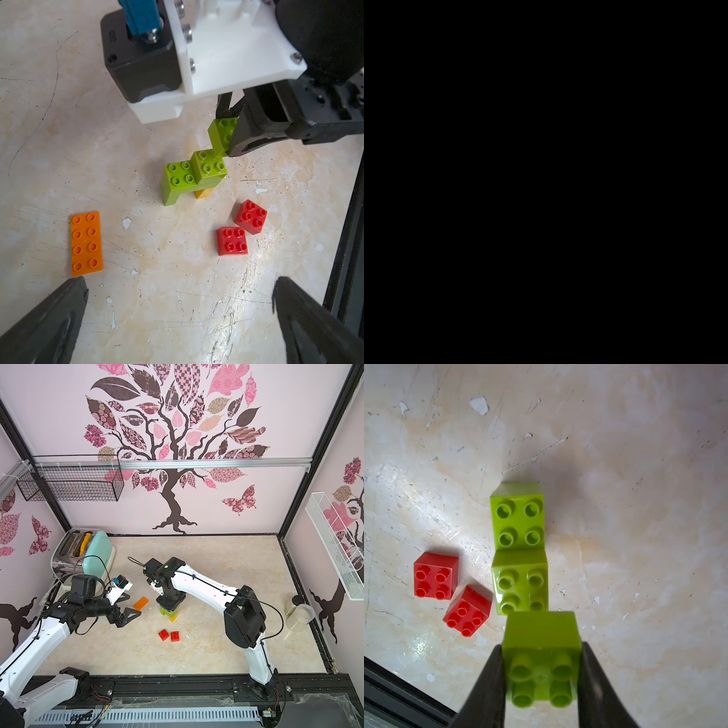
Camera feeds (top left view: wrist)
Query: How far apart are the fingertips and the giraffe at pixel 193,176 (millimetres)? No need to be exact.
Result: Approximately 149 mm
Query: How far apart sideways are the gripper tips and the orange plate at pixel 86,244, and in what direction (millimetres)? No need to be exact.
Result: Left: 102 mm
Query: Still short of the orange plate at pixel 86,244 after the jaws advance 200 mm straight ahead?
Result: Nope
